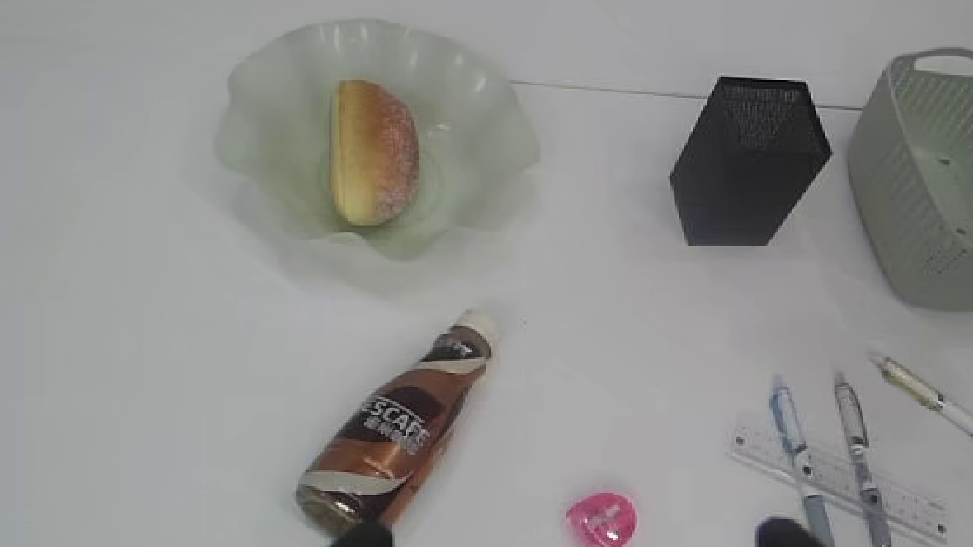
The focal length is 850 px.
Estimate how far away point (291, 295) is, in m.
0.58
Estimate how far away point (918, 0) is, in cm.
91.3
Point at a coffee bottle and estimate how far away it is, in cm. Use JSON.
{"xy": [380, 459], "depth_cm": 47.7}
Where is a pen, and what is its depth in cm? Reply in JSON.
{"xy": [895, 375], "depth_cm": 65.3}
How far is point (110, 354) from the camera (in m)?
0.53
